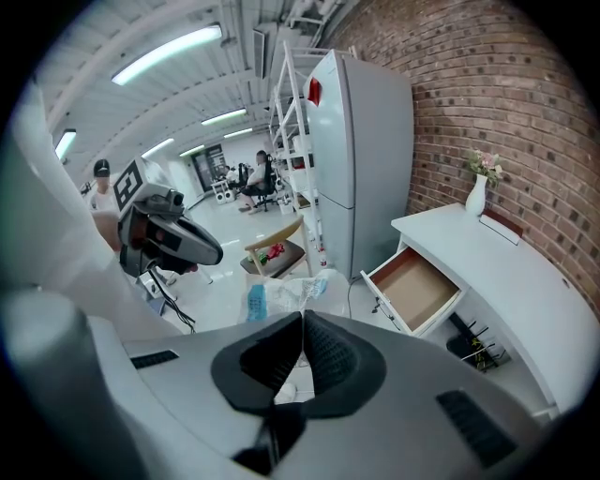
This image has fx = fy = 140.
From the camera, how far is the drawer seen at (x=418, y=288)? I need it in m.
About 0.52 metres.
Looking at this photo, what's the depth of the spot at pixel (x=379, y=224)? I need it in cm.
It's roughly 102 centimetres from the lens.
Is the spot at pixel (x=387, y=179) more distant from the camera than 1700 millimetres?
no
